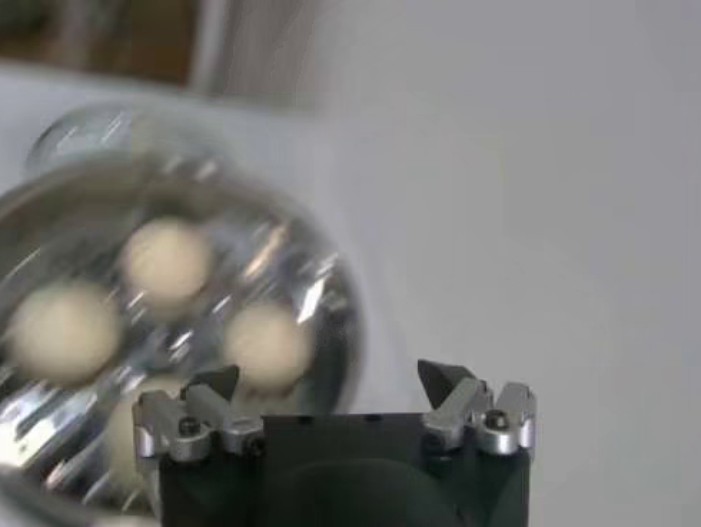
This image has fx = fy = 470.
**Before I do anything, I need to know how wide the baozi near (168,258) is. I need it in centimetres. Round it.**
It's about 7 cm across.

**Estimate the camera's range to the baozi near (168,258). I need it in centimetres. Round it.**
Maybe 40 cm.

